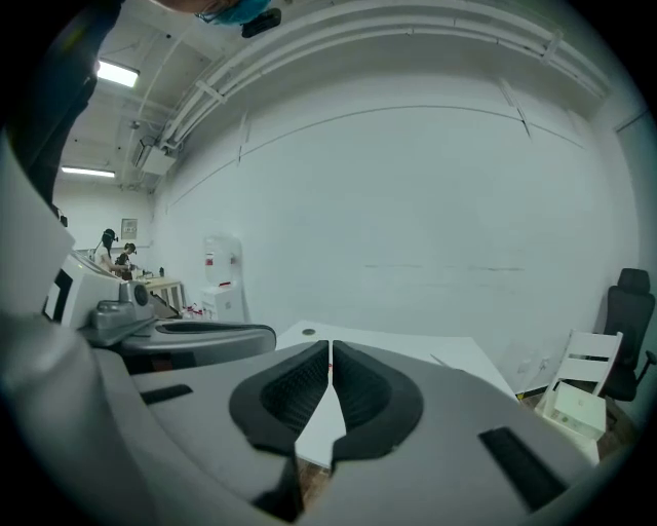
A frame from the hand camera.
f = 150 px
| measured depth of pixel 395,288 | 34.1 in |
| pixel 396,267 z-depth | 33.7 in |
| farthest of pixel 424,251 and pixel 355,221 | Pixel 355,221 |
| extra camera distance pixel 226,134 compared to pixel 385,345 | 29.6 in |
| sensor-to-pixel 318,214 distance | 39.7 in |
